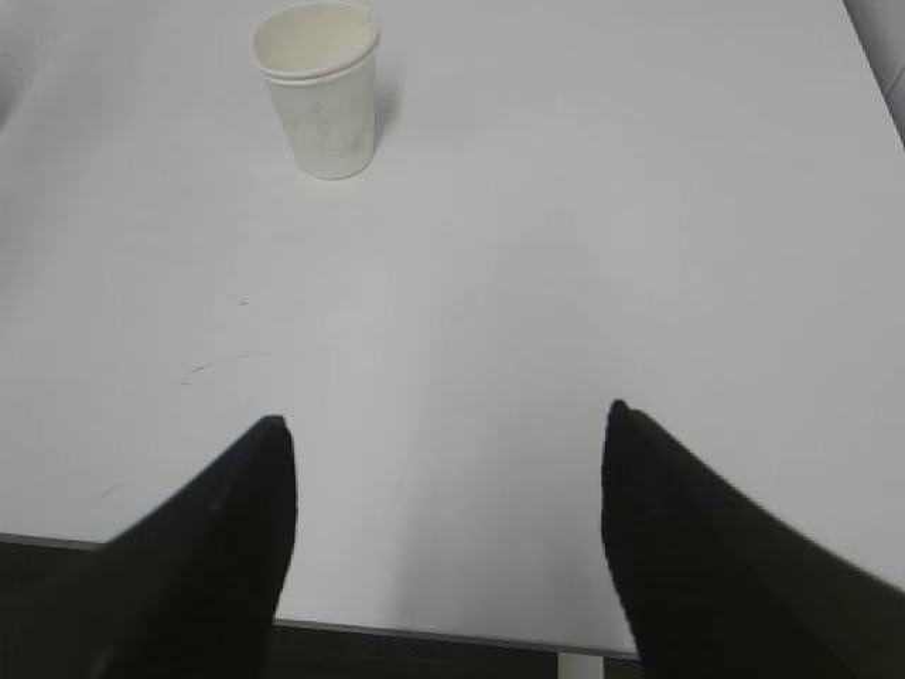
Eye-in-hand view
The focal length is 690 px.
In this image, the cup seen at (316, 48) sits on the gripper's left.
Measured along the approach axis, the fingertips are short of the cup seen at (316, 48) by thirty-seven centimetres.
